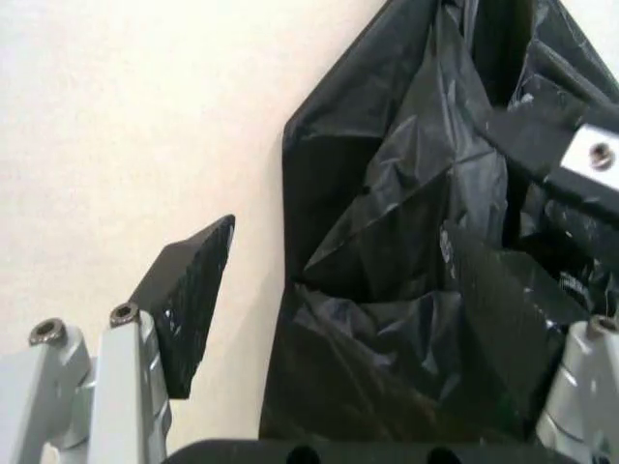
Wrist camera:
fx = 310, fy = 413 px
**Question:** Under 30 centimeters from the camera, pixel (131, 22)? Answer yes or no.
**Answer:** Yes

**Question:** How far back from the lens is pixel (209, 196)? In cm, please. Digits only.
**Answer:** 25.9

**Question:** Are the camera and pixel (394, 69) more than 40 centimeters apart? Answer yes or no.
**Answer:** No

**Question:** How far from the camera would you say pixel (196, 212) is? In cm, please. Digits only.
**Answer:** 26.1

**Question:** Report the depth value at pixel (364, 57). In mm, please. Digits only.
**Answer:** 238

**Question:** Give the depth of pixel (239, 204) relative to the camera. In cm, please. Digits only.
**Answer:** 26.6

